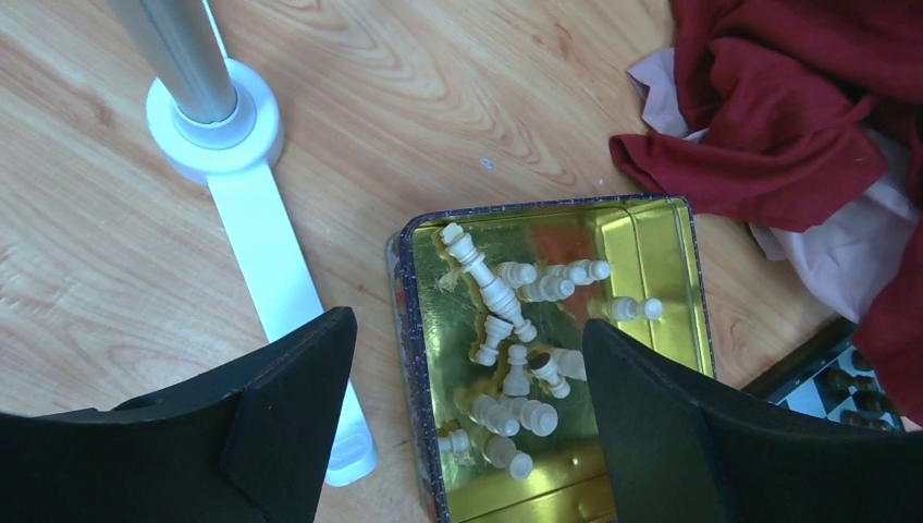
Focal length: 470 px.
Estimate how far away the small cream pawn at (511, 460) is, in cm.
27.1
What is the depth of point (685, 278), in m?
0.281
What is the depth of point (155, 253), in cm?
22.7
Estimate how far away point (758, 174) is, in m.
0.284
